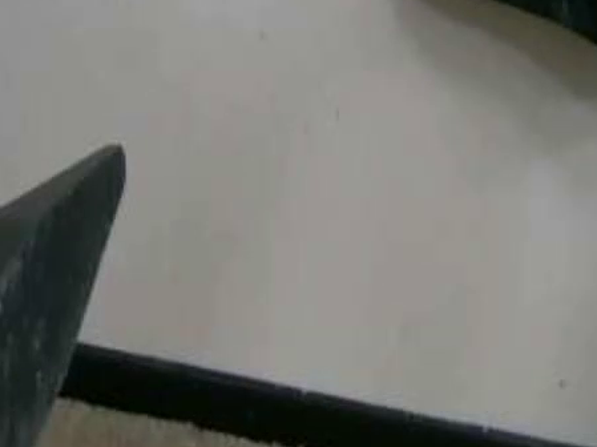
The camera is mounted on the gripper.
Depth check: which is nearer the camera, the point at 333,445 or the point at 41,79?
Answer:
The point at 41,79.
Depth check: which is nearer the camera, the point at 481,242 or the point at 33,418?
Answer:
The point at 33,418.
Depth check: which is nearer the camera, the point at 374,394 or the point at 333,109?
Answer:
The point at 333,109.
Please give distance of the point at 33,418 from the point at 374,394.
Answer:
About 60.5 cm.
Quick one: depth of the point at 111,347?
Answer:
About 67.1 cm.
